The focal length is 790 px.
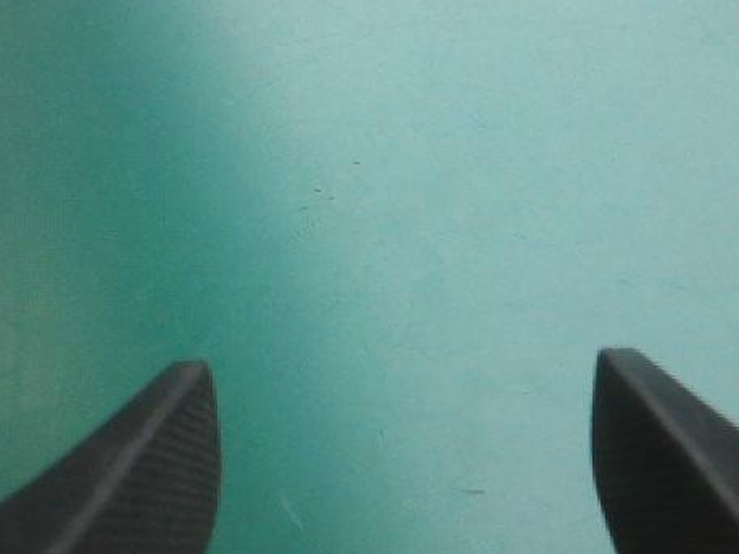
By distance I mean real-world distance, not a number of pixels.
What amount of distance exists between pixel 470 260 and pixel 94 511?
0.361 m

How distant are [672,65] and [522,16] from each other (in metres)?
0.099

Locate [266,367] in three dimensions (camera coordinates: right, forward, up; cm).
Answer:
(-5.3, 41.8, -4.6)

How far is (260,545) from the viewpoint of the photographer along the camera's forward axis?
1.249 ft

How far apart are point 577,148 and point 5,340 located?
1.096ft

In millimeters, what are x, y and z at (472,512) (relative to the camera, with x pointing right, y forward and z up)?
(47, 376, -107)

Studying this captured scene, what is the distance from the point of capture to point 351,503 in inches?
15.11

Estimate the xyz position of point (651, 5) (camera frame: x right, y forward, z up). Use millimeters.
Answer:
(183, 500, 176)

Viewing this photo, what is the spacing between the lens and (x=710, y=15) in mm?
491

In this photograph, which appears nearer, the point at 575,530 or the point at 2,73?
the point at 575,530

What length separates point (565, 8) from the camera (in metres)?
0.506

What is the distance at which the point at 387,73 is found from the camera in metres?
0.497

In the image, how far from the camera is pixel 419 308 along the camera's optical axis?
1.388ft

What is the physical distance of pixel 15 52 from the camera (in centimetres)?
53.6

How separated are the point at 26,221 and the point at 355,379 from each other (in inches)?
8.67

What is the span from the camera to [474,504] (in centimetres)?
37.7

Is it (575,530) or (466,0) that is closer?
(575,530)

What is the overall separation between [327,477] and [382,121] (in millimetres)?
211

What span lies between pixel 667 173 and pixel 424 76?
6.22 inches

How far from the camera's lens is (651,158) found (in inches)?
17.68
